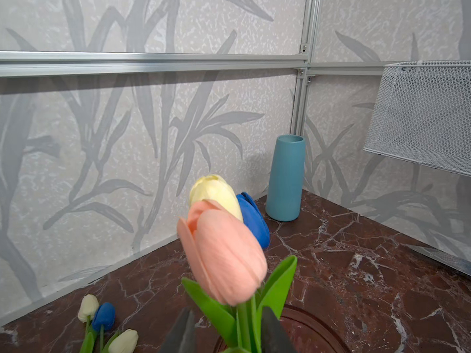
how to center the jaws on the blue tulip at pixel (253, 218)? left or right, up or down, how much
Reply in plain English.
The offset is 21 mm to the right and 3 mm up.

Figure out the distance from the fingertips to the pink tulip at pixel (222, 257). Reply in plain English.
About 26 mm from the pink tulip at pixel (222, 257).

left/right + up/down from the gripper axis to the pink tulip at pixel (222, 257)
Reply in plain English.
To center the pink tulip at pixel (222, 257) on the tool axis, the gripper moves 1 mm to the left and 23 mm up.

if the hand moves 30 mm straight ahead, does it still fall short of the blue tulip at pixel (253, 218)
Yes

